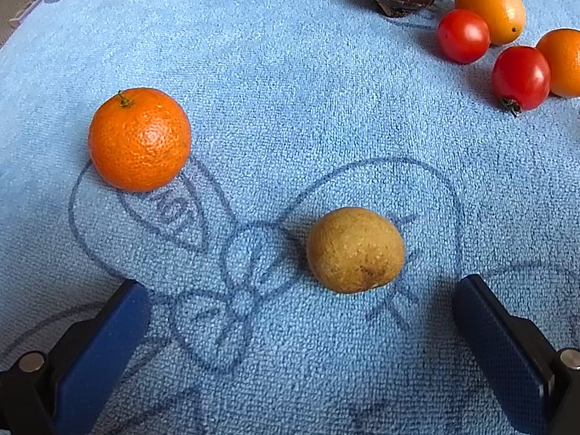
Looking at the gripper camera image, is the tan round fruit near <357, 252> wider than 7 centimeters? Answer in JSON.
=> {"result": false}
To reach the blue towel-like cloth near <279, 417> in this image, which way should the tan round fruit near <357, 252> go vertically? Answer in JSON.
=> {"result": "down"}
